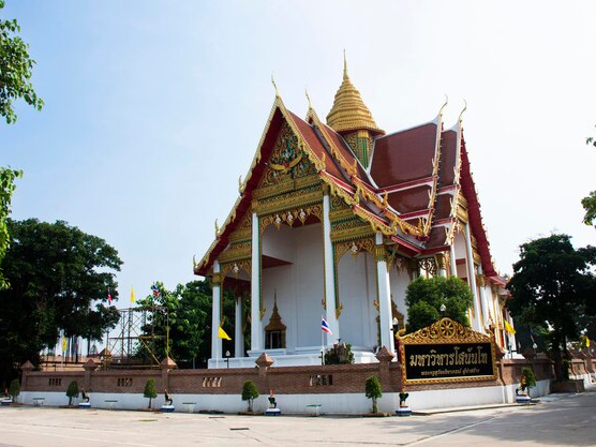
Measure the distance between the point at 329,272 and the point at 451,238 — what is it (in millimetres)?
4303

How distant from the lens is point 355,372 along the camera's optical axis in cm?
1311

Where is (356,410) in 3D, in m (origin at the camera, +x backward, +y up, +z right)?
(-12.94, -4.28, 1.34)

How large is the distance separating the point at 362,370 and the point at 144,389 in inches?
279

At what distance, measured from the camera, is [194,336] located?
3265cm

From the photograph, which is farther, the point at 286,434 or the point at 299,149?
the point at 299,149

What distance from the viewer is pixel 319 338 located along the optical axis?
797 inches

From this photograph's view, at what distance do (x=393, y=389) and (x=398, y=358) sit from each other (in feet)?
2.32

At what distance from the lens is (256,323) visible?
19.2 m

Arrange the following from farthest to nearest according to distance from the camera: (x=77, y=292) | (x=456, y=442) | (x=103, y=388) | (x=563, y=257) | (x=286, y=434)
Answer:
(x=77, y=292), (x=563, y=257), (x=103, y=388), (x=286, y=434), (x=456, y=442)

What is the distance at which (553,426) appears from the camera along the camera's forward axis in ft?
30.9

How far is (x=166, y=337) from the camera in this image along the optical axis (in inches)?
1104

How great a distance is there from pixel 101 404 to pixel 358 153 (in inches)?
531

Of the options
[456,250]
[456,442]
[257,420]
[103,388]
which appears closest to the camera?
[456,442]

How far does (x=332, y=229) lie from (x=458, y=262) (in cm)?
1029

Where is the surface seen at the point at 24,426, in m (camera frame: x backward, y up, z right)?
(-12.11, -4.36, -5.89)

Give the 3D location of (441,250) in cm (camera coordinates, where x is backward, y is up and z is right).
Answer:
(-1859, -88, 472)

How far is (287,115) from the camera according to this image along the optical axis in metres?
19.7

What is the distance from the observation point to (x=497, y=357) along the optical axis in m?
14.9

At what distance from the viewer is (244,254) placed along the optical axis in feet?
66.5

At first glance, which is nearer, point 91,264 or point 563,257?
point 563,257

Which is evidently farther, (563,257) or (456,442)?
(563,257)

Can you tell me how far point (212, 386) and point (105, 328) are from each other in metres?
19.8
